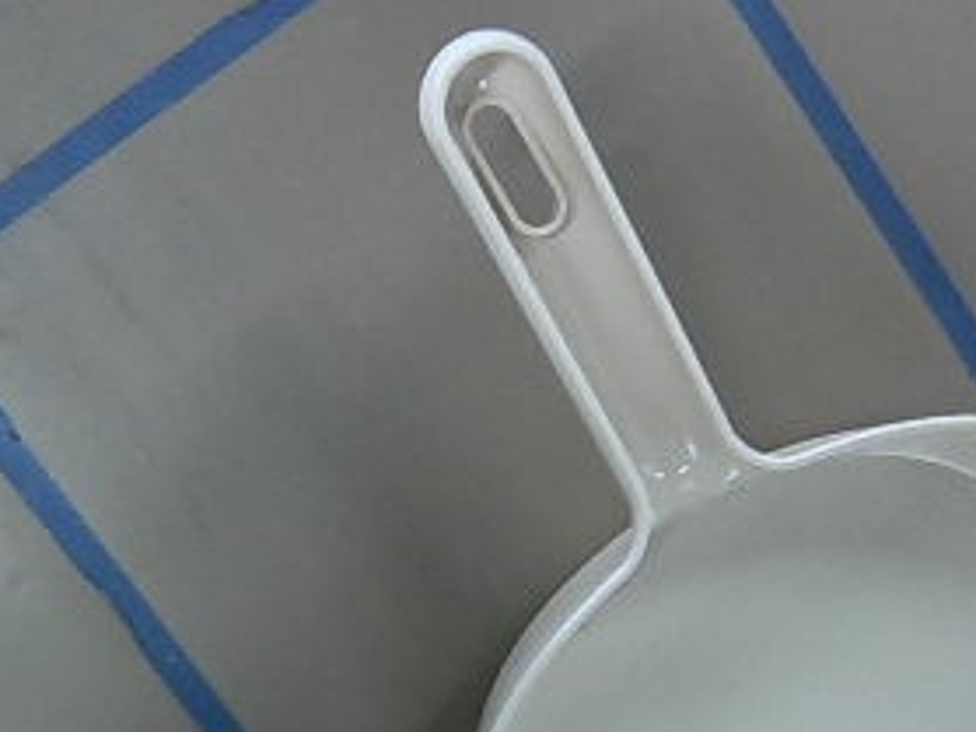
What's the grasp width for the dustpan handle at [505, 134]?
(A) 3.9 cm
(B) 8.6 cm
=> A
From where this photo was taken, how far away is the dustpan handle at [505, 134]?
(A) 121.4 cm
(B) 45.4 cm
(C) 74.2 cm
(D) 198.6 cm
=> B
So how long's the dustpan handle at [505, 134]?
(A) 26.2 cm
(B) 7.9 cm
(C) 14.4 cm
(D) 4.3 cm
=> C
